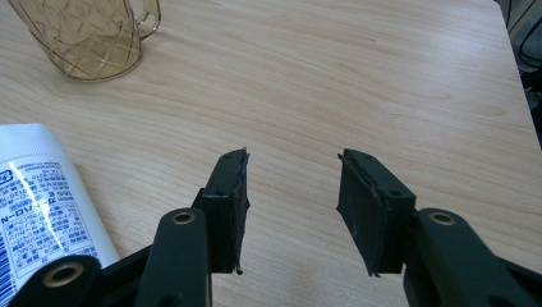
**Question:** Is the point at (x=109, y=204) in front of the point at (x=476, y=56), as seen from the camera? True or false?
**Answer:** true

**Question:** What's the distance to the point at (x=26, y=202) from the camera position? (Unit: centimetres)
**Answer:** 12.1 centimetres

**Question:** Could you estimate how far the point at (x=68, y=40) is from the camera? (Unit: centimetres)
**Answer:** 19.8 centimetres

